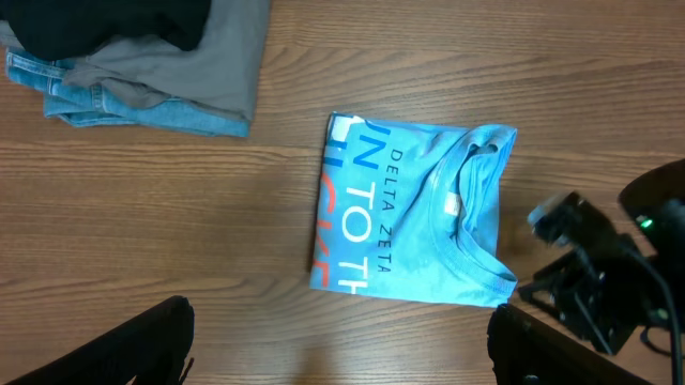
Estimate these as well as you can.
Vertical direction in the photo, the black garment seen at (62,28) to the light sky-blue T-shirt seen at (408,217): down.
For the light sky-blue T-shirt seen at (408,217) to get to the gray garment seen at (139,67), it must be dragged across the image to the left.
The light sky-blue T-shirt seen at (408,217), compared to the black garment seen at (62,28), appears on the right side in the image.
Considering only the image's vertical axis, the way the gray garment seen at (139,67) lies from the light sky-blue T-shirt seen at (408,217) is up.
